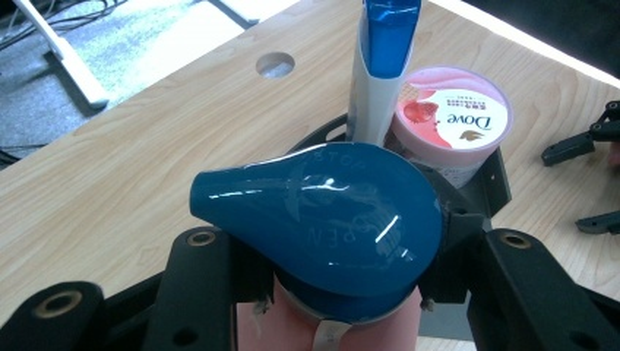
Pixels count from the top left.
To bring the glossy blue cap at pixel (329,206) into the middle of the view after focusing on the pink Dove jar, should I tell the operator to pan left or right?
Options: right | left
left
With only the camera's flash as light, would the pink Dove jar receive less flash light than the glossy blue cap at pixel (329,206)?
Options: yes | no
yes
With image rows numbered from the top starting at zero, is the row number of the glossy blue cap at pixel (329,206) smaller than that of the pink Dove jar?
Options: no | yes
no
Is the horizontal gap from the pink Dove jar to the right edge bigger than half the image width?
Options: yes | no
no
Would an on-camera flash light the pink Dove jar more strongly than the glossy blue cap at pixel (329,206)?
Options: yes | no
no
